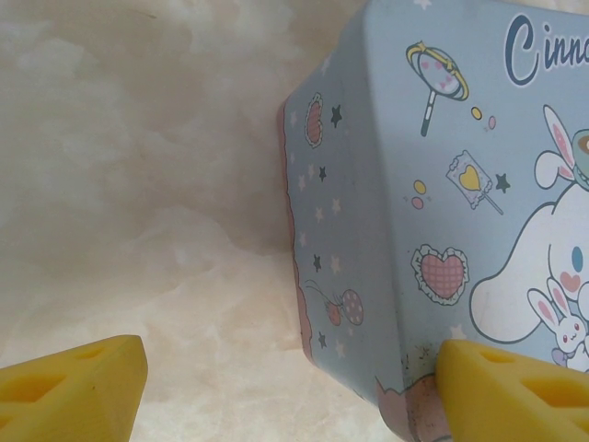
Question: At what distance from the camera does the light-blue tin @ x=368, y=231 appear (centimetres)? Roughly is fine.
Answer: 10

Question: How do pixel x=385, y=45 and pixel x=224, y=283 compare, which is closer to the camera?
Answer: pixel x=385, y=45

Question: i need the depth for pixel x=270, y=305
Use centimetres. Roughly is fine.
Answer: 16

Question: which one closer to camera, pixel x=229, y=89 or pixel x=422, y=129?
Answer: pixel x=422, y=129

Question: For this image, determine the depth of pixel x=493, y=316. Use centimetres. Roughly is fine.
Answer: 10

